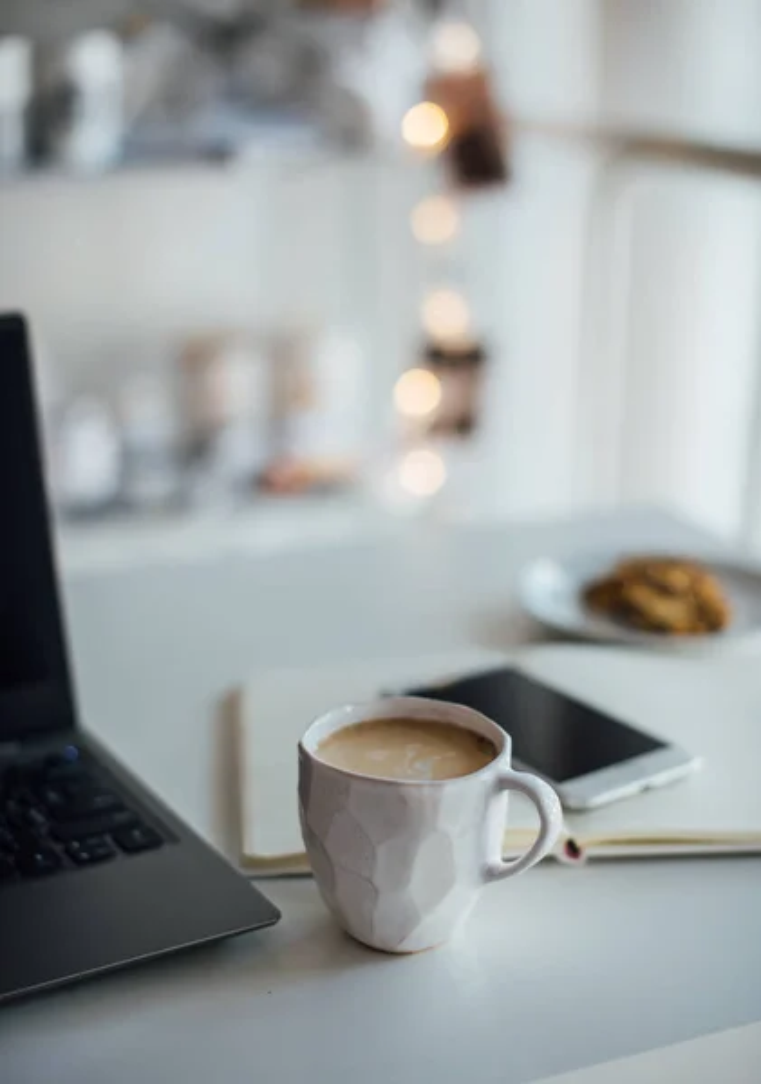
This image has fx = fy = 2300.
- From where this photo was taken, how far away is the white ceramic mug?
- 0.930 metres.
- What's the distance to the smartphone from the camera position?
- 1.109 metres.
- Length of the straight line joining the smartphone near (568,738) and the white ceramic mug near (411,831)?
- 0.197 metres.
- So how far is pixel (94,631) from pixel (573,877)?
- 0.426 metres.
- Quick one: pixel (94,631) or pixel (660,718), which is farther out from the camera?
- Pixel (94,631).
- Hey, which is nearer the camera, pixel (573,877) or pixel (214,714)?
- Pixel (573,877).
- need distance pixel (660,718) to pixel (214,714)
- 0.234 metres.
